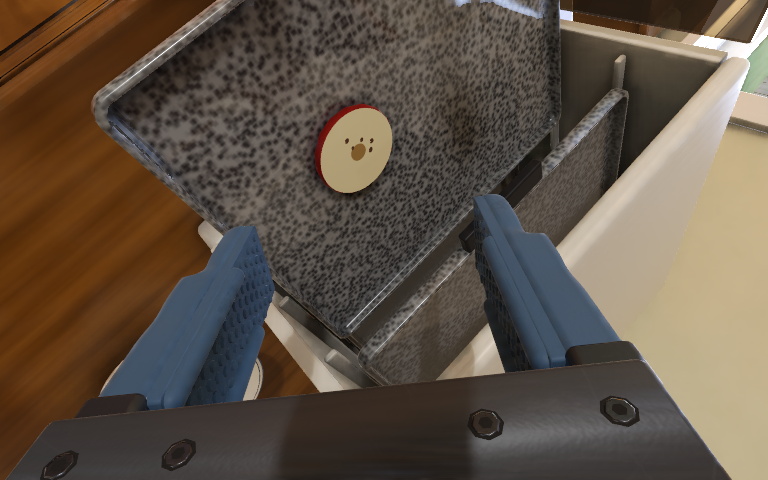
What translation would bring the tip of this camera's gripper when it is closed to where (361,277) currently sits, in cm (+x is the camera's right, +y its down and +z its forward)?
(-1.3, 2.8, 19.0)

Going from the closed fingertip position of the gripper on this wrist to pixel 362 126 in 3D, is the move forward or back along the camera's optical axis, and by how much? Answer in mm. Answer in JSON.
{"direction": "forward", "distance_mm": 104}

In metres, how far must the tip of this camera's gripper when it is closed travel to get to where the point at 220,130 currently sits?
0.109

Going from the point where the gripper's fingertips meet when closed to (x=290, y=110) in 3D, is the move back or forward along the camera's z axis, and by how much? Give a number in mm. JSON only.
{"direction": "forward", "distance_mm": 76}

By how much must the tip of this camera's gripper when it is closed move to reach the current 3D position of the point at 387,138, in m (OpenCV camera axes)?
(0.008, -0.067, 0.123)

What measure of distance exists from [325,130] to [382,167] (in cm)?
5.4

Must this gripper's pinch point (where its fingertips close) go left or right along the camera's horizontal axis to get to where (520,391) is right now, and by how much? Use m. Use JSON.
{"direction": "right", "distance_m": 0.025}

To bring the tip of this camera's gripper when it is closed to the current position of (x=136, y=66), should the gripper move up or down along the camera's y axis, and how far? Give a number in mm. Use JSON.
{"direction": "up", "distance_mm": 71}

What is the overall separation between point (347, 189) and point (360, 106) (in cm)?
5.3

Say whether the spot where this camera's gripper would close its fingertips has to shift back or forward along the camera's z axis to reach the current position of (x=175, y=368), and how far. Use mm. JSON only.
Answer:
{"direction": "back", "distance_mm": 62}

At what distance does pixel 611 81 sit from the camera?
1.159ft

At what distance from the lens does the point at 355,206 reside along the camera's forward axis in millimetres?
299

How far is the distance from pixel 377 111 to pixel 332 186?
2.09 inches

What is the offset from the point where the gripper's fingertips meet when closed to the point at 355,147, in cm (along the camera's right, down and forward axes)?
(-1.2, -5.8, 10.9)

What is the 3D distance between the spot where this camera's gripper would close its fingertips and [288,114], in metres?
0.113

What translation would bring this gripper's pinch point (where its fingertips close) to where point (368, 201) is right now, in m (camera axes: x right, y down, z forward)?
(-0.006, -0.029, 0.151)

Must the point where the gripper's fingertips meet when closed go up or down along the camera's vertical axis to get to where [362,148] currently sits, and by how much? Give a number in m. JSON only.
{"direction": "up", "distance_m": 0.059}

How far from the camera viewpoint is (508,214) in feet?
0.423

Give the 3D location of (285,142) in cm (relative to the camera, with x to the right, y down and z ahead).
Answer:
(-5.5, -5.4, 23.7)

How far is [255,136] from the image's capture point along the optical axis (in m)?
0.224
